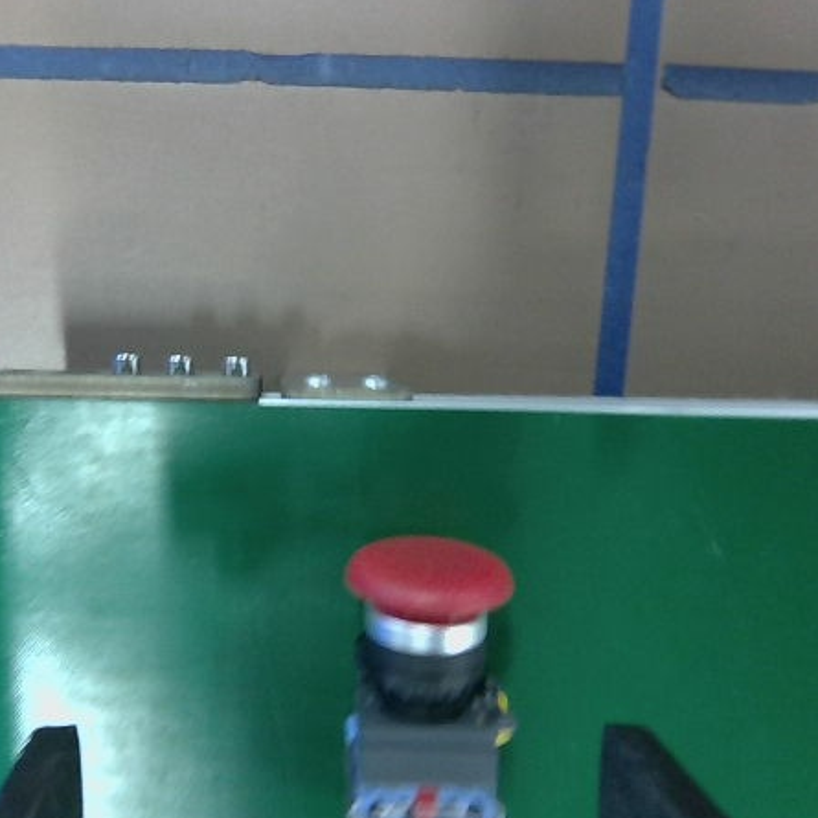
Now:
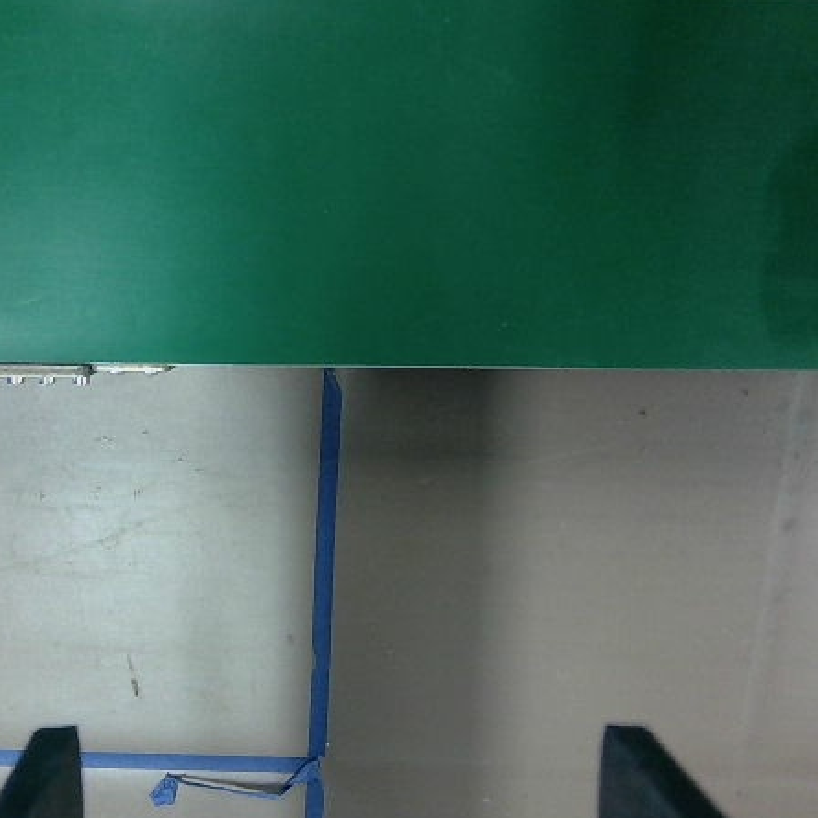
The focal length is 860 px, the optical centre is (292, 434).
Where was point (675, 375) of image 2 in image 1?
out of view
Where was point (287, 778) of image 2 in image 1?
out of view
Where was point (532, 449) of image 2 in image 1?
out of view
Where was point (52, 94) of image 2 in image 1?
[205, 552]
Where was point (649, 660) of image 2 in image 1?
out of view
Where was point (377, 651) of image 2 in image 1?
out of view
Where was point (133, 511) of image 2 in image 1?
out of view
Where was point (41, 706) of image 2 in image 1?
out of view
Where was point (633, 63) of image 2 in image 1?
out of view
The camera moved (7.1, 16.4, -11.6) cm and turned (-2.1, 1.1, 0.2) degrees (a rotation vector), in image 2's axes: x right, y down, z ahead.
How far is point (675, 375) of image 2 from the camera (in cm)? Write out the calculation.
In image 1: out of view, so can't triangulate
Estimated depth ~ 44.6 cm
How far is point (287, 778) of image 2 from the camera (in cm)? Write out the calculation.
In image 1: out of view, so can't triangulate
Estimated depth ~ 49.7 cm
